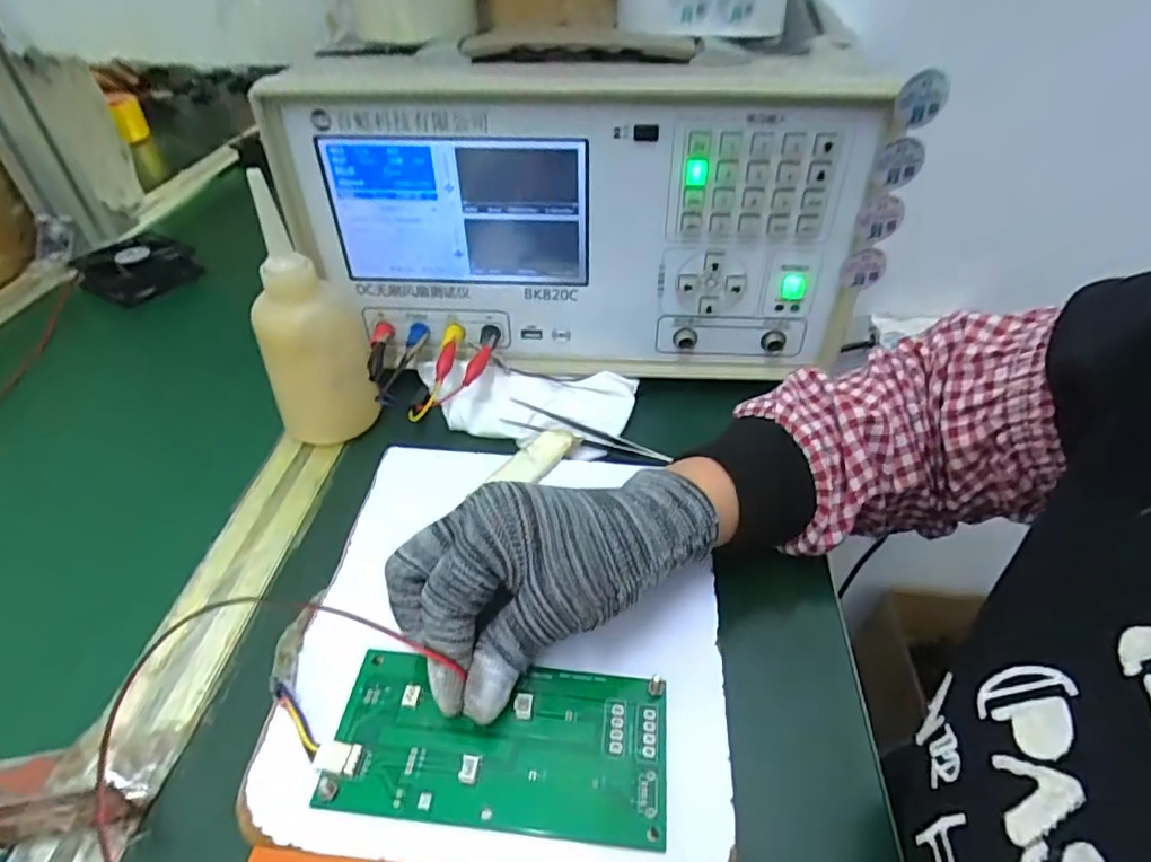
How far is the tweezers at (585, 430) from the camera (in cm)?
40.2
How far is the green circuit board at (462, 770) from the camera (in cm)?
25.9
